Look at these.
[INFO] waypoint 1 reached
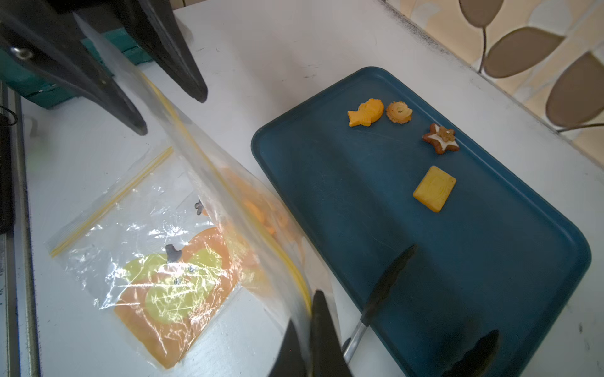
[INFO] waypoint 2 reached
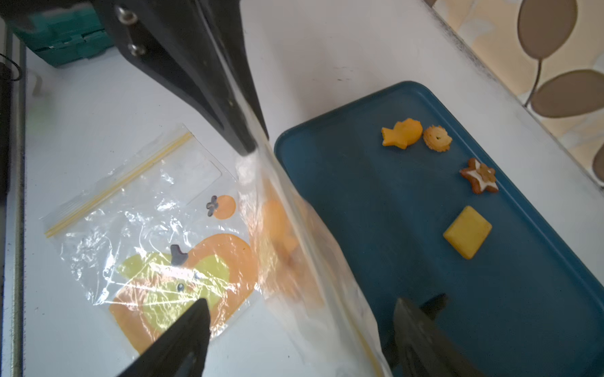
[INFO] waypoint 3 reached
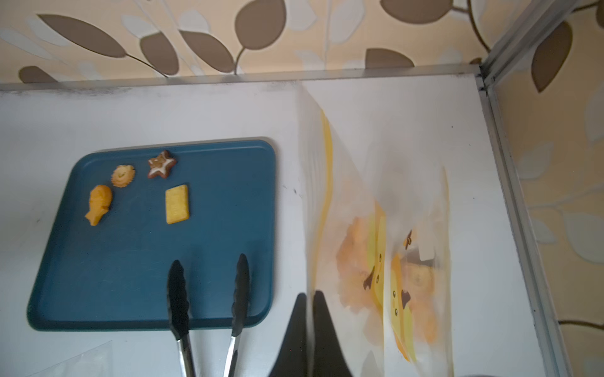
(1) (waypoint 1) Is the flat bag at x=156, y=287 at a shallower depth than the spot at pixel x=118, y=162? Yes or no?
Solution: Yes
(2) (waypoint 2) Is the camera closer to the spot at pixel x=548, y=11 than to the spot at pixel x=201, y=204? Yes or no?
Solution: No
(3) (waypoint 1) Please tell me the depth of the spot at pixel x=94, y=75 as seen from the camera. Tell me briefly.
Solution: 10.8 cm, roughly.
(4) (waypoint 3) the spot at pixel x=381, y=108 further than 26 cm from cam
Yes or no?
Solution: Yes
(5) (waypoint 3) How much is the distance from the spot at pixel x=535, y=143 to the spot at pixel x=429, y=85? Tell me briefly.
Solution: My estimate is 18.0 cm.
